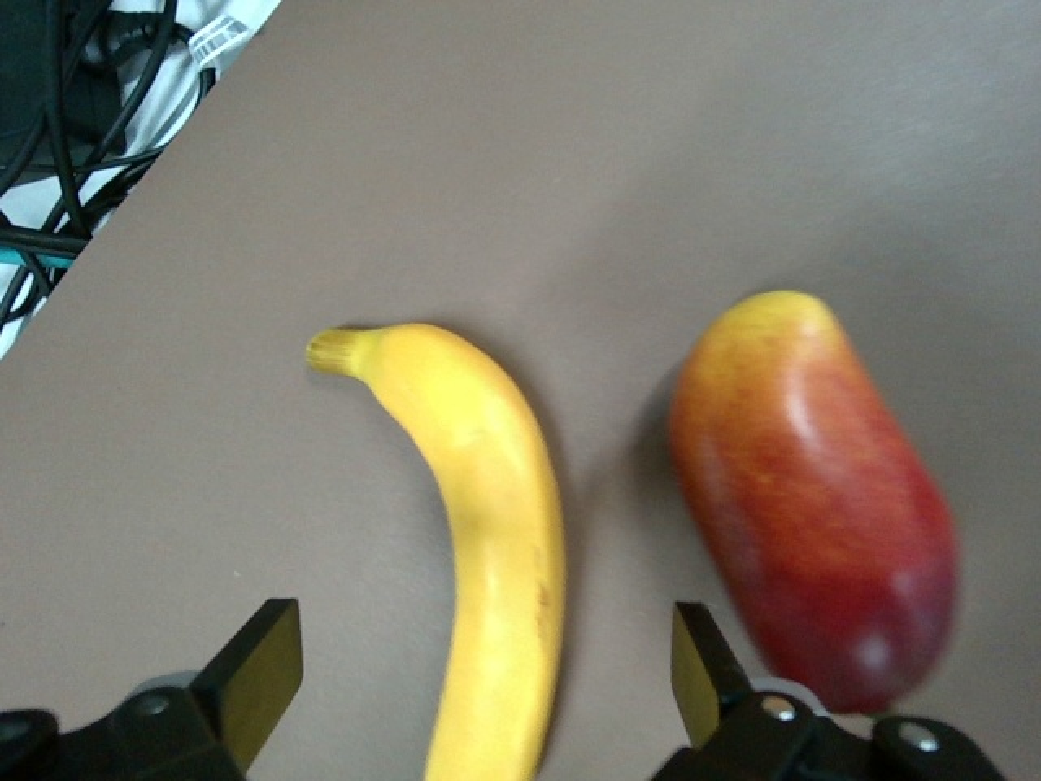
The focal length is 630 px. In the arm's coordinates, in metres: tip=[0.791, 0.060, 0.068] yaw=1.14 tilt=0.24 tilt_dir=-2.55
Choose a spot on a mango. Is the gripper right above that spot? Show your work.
Mango: at (812, 497)
Where the gripper would land: (514, 601)
Offset right in the image ≈ 0.083 m
Offset up in the image ≈ 0.034 m
Image right, in the arm's axes = (cos(yaw), sin(yaw)) = (cos(1.14), sin(1.14)) = (0.418, 0.909)
Image up, in the arm's axes = (-sin(yaw), cos(yaw)) = (-0.909, 0.418)
Move = offset right × image right + offset up × image up = 0.083 × (0.418, 0.909) + 0.034 × (-0.909, 0.418) = (0.004, 0.090) m
New position = tip + move = (0.791, 0.060) + (0.004, 0.090) = (0.795, 0.150) m
Distance to move = √(0.004² + 0.090²) = 0.090 m
Lined up (within 0.02 m)? 0.090 ≥ 0.02, so no
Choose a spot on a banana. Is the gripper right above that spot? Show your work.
Banana: at (488, 521)
Where the gripper would land: (514, 601)
Offset right in the image ≈ -0.008 m
Offset up in the image ≈ 0.024 m
Image right, in the arm's axes = (cos(yaw), sin(yaw)) = (cos(1.14), sin(1.14)) = (0.418, 0.909)
Image up, in the arm's axes = (-sin(yaw), cos(yaw)) = (-0.909, 0.418)
Move = offset right × image right + offset up × image up = -0.008 × (0.418, 0.909) + 0.024 × (-0.909, 0.418) = (-0.025, 0.003) m
New position = tip + move = (0.791, 0.060) + (-0.025, 0.003) = (0.766, 0.063) m
Distance to move = √((-0.025)² + 0.003²) = 0.025 m
Lined up (within 0.02 m)? 0.025 ≥ 0.02, so no
